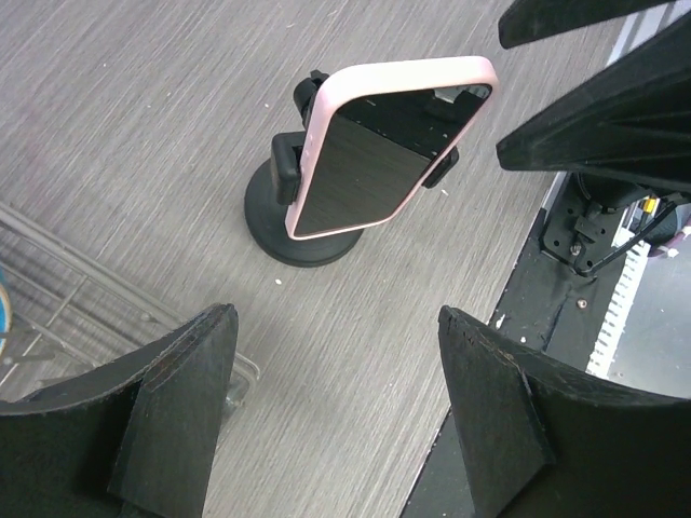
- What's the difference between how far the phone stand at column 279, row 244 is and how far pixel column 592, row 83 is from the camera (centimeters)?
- 24.3 centimetres
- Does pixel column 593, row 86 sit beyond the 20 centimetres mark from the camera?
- no
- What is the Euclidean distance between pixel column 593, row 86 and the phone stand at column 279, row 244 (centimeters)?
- 27.9 centimetres
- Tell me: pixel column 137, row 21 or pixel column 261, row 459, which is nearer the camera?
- pixel column 261, row 459
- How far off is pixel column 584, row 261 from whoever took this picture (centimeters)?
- 42.4 centimetres
